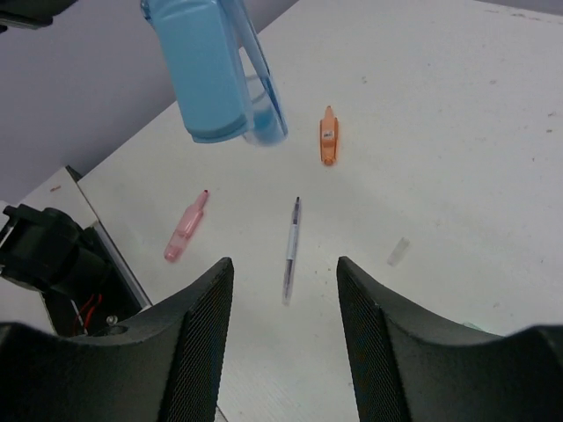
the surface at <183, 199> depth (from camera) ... 0.531 meters
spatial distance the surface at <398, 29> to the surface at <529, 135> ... 0.305 meters
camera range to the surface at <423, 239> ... 0.386 meters
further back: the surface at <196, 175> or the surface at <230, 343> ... the surface at <196, 175>
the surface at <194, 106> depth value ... 0.095 meters
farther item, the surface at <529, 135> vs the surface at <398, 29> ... the surface at <398, 29>
